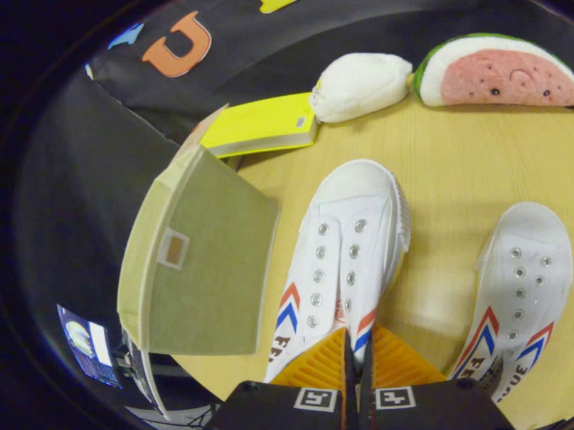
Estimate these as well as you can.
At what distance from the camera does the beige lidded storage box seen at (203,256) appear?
The range from the camera to the beige lidded storage box seen at (203,256) is 23.6 cm.
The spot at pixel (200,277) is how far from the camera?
From where the picture was taken, the spot at pixel (200,277) is about 22.8 cm away.
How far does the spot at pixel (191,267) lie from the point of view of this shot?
Measured from the camera, the spot at pixel (191,267) is 22.2 cm away.
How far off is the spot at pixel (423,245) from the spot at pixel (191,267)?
Measured point to point, the spot at pixel (191,267) and the spot at pixel (423,245) are 24.2 cm apart.
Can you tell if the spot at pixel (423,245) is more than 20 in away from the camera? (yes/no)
no
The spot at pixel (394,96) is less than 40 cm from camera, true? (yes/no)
yes
